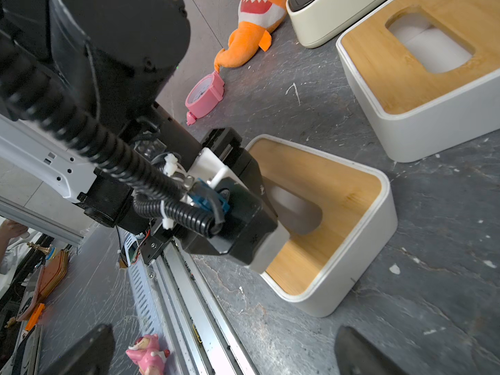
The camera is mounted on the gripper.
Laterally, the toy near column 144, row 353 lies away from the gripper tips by 4.0 inches left.
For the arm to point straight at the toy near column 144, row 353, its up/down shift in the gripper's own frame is 7.4 inches down.
